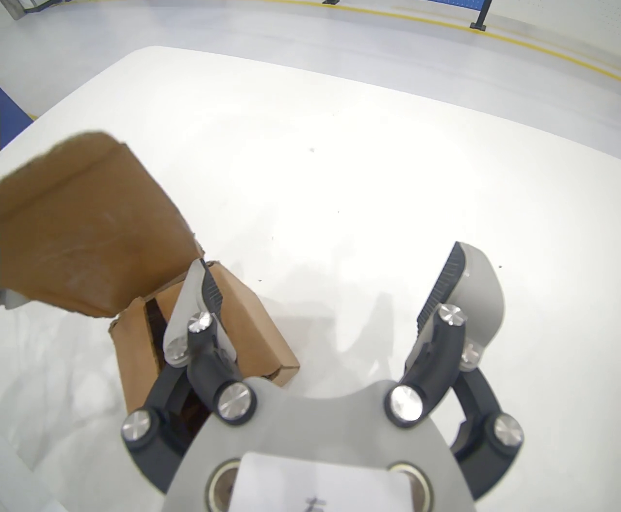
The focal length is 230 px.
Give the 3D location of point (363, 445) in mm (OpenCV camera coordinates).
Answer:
(10, 46, 51)

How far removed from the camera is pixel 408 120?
1.101 ft

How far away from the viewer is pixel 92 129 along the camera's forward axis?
1.128ft

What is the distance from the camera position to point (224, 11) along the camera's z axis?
2.28 metres

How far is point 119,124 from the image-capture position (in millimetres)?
346

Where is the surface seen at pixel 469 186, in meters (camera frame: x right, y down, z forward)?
(0.182, -0.071, 0.278)

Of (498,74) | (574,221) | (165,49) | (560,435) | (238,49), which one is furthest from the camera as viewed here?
(238,49)

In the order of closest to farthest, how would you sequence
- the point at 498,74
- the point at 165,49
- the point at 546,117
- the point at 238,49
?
1. the point at 165,49
2. the point at 546,117
3. the point at 498,74
4. the point at 238,49

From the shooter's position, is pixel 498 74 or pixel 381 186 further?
pixel 498 74

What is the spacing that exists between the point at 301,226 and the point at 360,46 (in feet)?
7.42

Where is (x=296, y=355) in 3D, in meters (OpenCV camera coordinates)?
(-0.017, 0.092, 0.193)

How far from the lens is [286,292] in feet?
0.71

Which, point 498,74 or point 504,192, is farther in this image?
point 498,74

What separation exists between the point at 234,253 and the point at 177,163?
0.17m

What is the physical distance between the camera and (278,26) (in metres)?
2.04

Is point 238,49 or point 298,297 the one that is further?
point 238,49

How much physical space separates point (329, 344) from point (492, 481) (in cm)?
14.8

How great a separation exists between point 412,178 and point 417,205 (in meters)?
0.04

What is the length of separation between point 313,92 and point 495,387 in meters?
0.43

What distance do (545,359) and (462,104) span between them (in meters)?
1.75

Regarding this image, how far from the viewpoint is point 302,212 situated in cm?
26.2

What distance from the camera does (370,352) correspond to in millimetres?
193

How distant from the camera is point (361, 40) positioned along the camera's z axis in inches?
73.66
